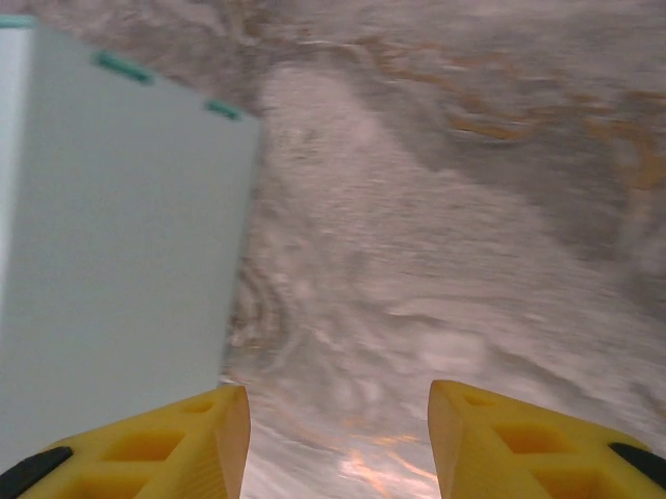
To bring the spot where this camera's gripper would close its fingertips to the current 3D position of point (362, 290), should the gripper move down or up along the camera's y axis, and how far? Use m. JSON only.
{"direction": "up", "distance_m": 0.019}

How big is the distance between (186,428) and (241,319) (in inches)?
5.24

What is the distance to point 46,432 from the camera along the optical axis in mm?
135

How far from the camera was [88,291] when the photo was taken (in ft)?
0.453

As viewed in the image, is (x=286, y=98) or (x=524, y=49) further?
(x=286, y=98)

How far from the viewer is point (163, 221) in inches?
6.26

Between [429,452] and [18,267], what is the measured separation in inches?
5.87

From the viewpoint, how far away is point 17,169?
0.114 metres

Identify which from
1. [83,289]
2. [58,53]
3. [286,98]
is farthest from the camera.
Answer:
[286,98]

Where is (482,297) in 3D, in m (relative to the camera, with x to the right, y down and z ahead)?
(0.051, 0.017, 0.141)

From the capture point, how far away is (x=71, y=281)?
0.435ft

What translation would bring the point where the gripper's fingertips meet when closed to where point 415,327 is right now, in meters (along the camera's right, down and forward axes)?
(0.030, -0.006, 0.060)

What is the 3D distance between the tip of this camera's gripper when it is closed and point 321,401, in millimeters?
88

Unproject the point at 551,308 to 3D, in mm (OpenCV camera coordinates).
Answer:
(69, 19, 129)

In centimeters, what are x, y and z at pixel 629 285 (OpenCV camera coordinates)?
(8.7, 1.0, 11.8)

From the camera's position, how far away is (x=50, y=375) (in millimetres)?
133

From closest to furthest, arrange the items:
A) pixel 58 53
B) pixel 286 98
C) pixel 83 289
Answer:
pixel 58 53, pixel 83 289, pixel 286 98

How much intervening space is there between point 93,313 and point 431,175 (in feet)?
0.430

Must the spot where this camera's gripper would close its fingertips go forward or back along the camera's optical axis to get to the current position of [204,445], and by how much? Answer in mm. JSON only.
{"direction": "back", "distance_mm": 27}

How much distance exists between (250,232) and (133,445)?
0.137 m

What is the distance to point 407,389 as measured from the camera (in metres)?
0.155

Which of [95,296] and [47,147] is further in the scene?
[95,296]

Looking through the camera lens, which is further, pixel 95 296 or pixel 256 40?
pixel 256 40

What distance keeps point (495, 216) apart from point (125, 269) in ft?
0.439

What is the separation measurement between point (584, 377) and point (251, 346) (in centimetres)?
13.9

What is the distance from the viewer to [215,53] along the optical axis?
8.59 inches

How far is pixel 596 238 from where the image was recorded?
123 mm
